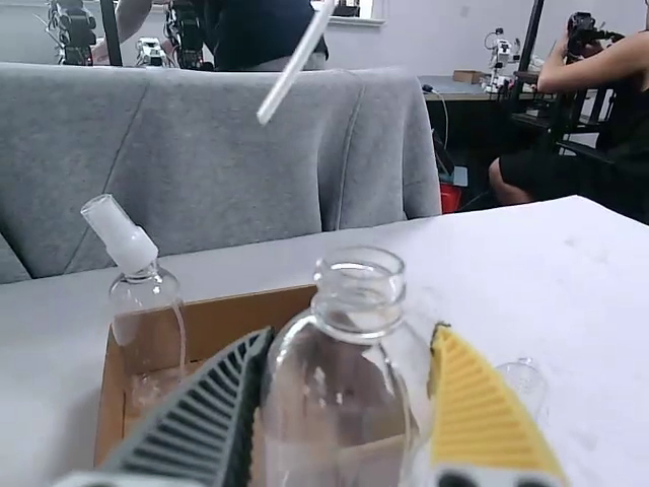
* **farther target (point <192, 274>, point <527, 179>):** point <527, 179>
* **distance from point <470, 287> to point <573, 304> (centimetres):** 9
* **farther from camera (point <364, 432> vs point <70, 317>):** point <70, 317>
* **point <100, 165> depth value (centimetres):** 44
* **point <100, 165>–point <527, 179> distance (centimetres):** 146
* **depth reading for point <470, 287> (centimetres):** 45
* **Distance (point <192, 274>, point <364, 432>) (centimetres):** 39
